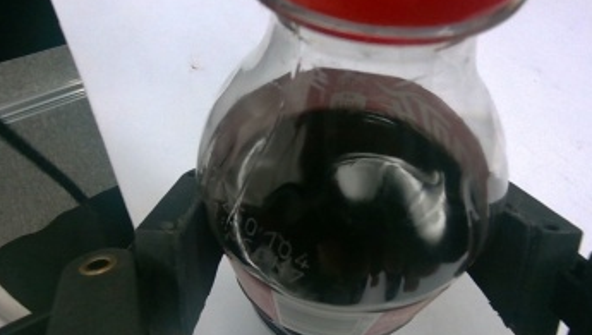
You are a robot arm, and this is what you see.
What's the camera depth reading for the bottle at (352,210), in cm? 6.9 cm.
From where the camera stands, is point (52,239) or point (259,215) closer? Point (259,215).
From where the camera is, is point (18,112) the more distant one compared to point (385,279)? Yes.
